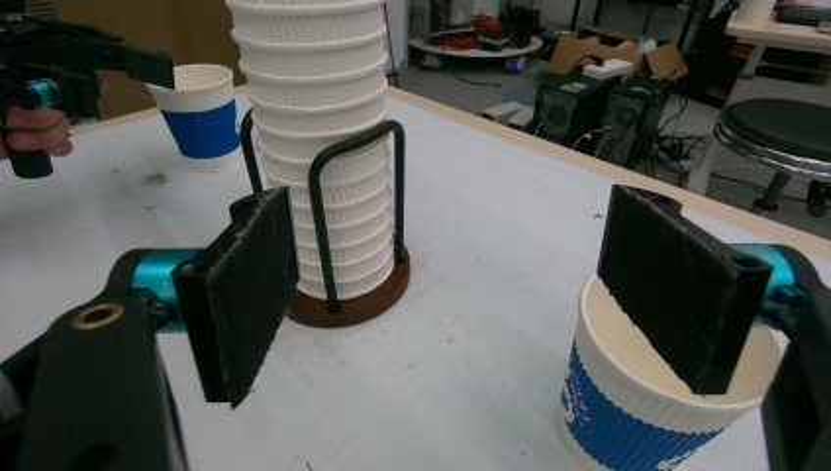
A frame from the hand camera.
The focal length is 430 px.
Next: the round brown wooden holder seen at (310,313) or the cup seen at (196,106), which is closer to the camera? -> the round brown wooden holder
wondering how long the cup seen at (196,106) is
No need to be exact. -> 11cm
Measure the straight-line distance from the cup seen at (196,106) to the round brown wooden holder seen at (310,313). No need to be exact. -> 26cm
